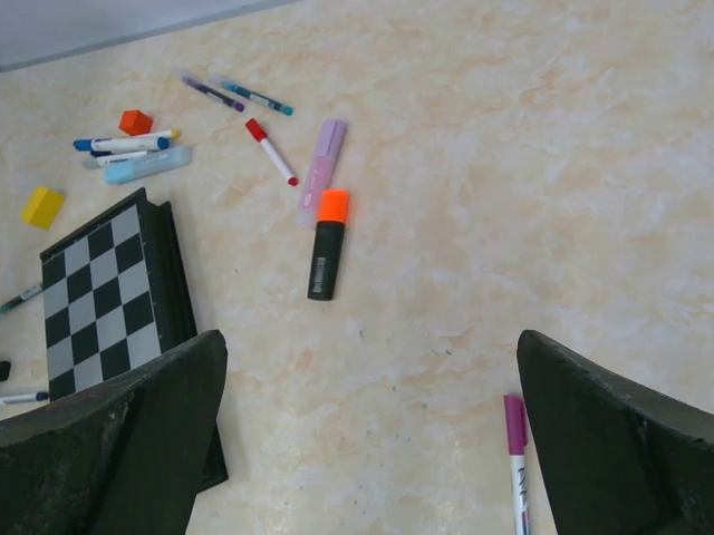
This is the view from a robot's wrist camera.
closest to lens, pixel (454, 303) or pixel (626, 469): pixel (626, 469)
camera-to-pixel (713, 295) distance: 321 millimetres
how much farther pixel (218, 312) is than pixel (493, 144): 67 millimetres
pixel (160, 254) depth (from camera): 503 millimetres
